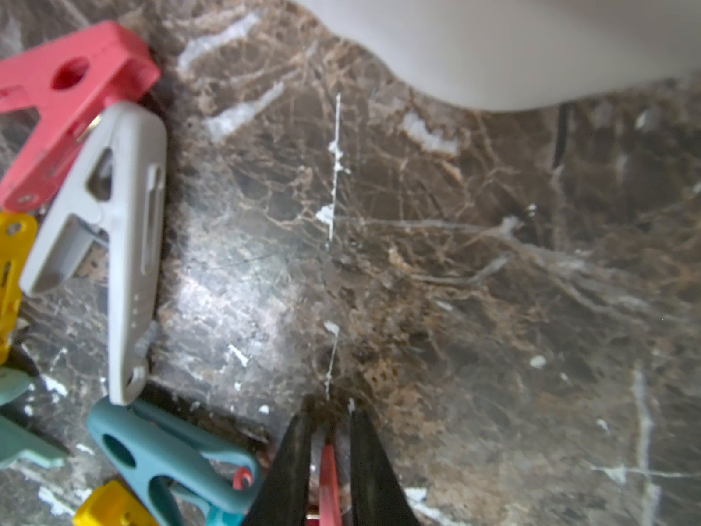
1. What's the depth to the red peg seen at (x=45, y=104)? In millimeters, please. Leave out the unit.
64
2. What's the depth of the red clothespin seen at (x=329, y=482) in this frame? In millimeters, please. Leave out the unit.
95
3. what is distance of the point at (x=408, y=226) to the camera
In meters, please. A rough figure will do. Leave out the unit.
0.08
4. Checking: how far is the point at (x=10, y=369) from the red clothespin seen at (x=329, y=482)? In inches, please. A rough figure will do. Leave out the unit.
5
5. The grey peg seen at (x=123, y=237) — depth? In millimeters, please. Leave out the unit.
69
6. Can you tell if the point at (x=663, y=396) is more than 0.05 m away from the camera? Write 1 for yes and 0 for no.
1
